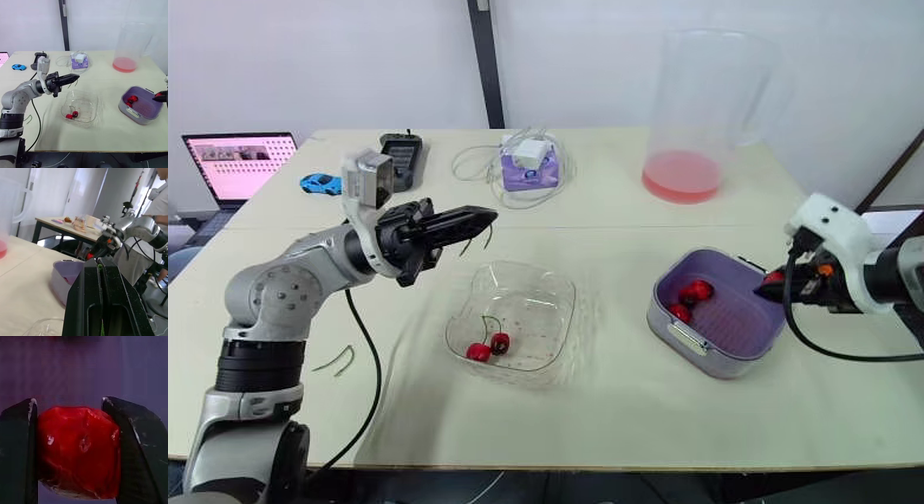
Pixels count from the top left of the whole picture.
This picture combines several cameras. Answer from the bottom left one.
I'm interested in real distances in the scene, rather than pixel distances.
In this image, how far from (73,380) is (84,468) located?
0.388 ft

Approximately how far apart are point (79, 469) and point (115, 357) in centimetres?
12.2

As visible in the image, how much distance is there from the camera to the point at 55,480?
80mm

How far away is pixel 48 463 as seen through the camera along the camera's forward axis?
0.08 meters

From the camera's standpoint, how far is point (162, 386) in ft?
0.56

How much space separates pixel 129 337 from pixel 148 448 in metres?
0.12

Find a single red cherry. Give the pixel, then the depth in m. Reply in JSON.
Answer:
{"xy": [78, 451], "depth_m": 0.078}

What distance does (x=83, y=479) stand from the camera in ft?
0.26

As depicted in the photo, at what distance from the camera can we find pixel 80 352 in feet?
0.62

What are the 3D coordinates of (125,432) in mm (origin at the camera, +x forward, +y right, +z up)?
(79, 9, -3)

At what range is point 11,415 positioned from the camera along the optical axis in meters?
0.08

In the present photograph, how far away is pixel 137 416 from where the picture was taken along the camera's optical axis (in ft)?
0.26

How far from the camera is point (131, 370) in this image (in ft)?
0.61

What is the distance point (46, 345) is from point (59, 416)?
11.6 centimetres

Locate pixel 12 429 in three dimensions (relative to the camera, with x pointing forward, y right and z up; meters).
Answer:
(0.074, -0.016, -0.002)
